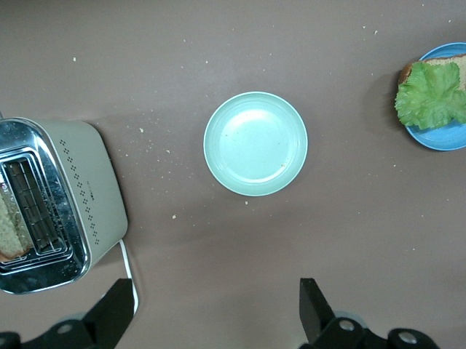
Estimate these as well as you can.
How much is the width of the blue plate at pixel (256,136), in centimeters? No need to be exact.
20
